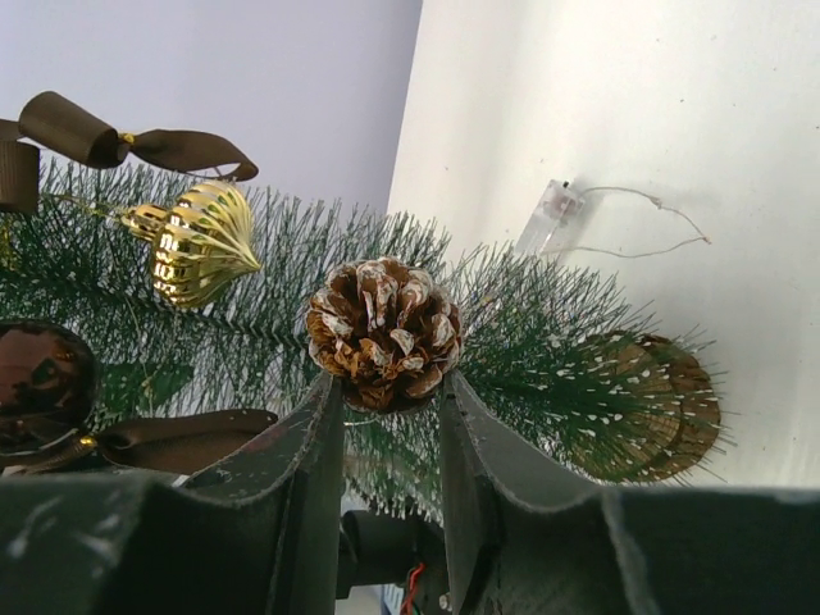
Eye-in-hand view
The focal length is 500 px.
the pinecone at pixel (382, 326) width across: 4.1 cm
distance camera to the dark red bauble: 13.7 cm
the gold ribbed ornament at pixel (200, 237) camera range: 14.3 cm
